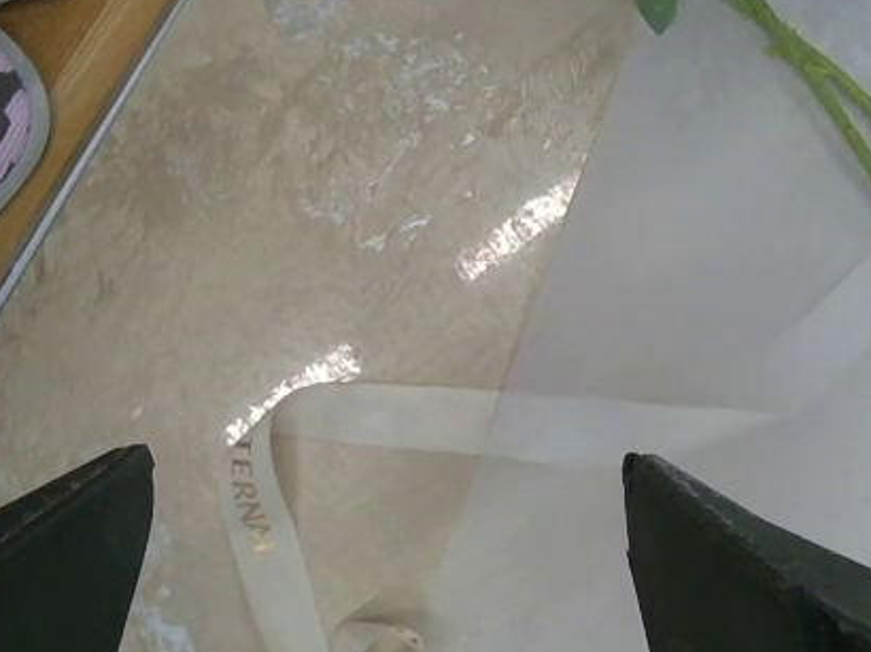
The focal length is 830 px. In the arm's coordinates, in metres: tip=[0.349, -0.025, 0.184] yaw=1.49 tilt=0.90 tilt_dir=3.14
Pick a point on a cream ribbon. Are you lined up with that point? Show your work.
Cream ribbon: at (258, 529)
Going straight down, the gripper lands at: (443, 423)
Gap right in the picture ≈ -0.070 m
Gap up in the picture ≈ -0.041 m
Picture right, in the arm's axes = (cos(yaw), sin(yaw)) = (cos(1.49), sin(1.49)) = (0.081, 0.997)
Picture up, in the arm's axes = (-sin(yaw), cos(yaw)) = (-0.997, 0.081)
Move = gap right × picture right + gap up × picture up = -0.070 × (0.081, 0.997) + (-0.041) × (-0.997, 0.081) = (0.035, -0.073) m
Goal = tip + move = (0.349, -0.025) + (0.035, -0.073) = (0.384, -0.098) m
Distance to move = √(0.035² + (-0.073)²) = 0.081 m
Lined up (within 0.02 m)? 0.081 ≥ 0.02, so no
